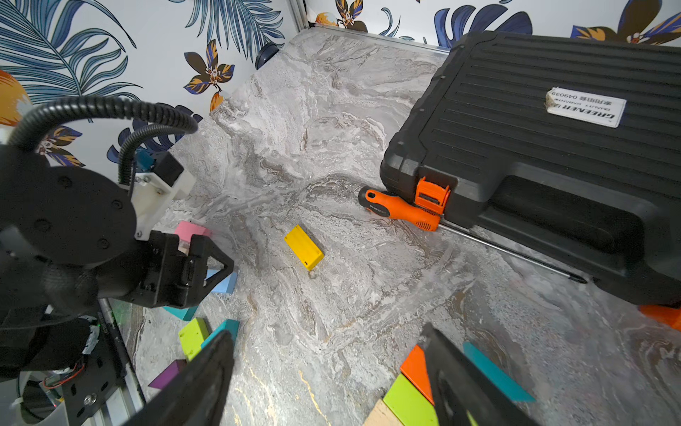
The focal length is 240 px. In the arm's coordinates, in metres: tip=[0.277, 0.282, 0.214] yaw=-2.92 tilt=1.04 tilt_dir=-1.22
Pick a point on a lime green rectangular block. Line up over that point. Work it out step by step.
Lime green rectangular block: at (405, 401)
Where the gripper would land: (370, 361)
Gap right in the picture: about 0.032 m
Gap up in the picture: about -0.031 m
Picture right, in the arm's axes = (cos(yaw), sin(yaw)) = (cos(-2.92), sin(-2.92)) = (-0.976, -0.220)
Picture up, in the arm's axes = (-sin(yaw), cos(yaw)) = (0.220, -0.976)
Move = gap right * picture right + gap up * picture up = 0.032 * (-0.976, -0.220) + (-0.031) * (0.220, -0.976) = (-0.038, 0.023) m
New position = tip + move = (0.277, 0.282) + (-0.038, 0.023) = (0.239, 0.305) m
Distance to move = sqrt((-0.038)^2 + 0.023^2) = 0.044 m
Lined up to begin with (within 0.02 m)? 0.044 >= 0.02, so no
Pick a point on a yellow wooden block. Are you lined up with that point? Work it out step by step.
Yellow wooden block: at (299, 241)
Where the gripper would land: (370, 361)
Gap right in the picture: about -0.089 m
Gap up in the picture: about 0.137 m
Picture right, in the arm's axes = (cos(yaw), sin(yaw)) = (cos(-2.92), sin(-2.92)) = (-0.976, -0.220)
Picture up, in the arm's axes = (-sin(yaw), cos(yaw)) = (0.220, -0.976)
Move = gap right * picture right + gap up * picture up = -0.089 * (-0.976, -0.220) + 0.137 * (0.220, -0.976) = (0.117, -0.114) m
New position = tip + move = (0.277, 0.282) + (0.117, -0.114) = (0.394, 0.168) m
Distance to move = sqrt(0.117^2 + (-0.114)^2) = 0.163 m
Lined up (within 0.02 m)? 0.163 >= 0.02, so no
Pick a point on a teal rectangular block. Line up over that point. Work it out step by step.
Teal rectangular block: at (230, 323)
Where the gripper would land: (370, 361)
Gap right in the picture: about -0.172 m
Gap up in the picture: about 0.039 m
Picture right, in the arm's axes = (cos(yaw), sin(yaw)) = (cos(-2.92), sin(-2.92)) = (-0.976, -0.220)
Picture up, in the arm's axes = (-sin(yaw), cos(yaw)) = (0.220, -0.976)
Move = gap right * picture right + gap up * picture up = -0.172 * (-0.976, -0.220) + 0.039 * (0.220, -0.976) = (0.176, 0.000) m
New position = tip + move = (0.277, 0.282) + (0.176, 0.000) = (0.453, 0.282) m
Distance to move = sqrt(0.176^2 + 0.000^2) = 0.176 m
Lined up to begin with (within 0.02 m)? 0.176 >= 0.02, so no
